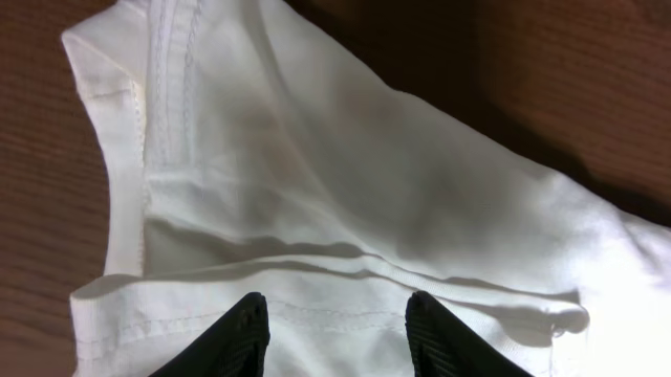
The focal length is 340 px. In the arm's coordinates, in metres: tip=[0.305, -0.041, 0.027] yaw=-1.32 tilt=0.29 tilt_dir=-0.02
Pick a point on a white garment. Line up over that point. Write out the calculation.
White garment: at (310, 193)
Spot straight below the gripper: (328, 262)
Error right in the image ~ -0.007 m
Error up in the image ~ 0.026 m
Image right, in the arm's axes = (cos(yaw), sin(yaw)) = (cos(-1.32), sin(-1.32)) = (0.248, -0.969)
Image up, in the arm's axes = (-sin(yaw), cos(yaw)) = (0.969, 0.248)
Move = error right * image right + error up * image up = -0.007 * (0.248, -0.969) + 0.026 * (0.969, 0.248) = (0.023, 0.013) m
New position = tip + move = (0.305, -0.041) + (0.023, 0.013) = (0.328, -0.028) m
Distance to move = sqrt(0.023**2 + 0.013**2) = 0.026 m
Lined up to begin with (within 0.02 m)? 0.026 >= 0.02, so no
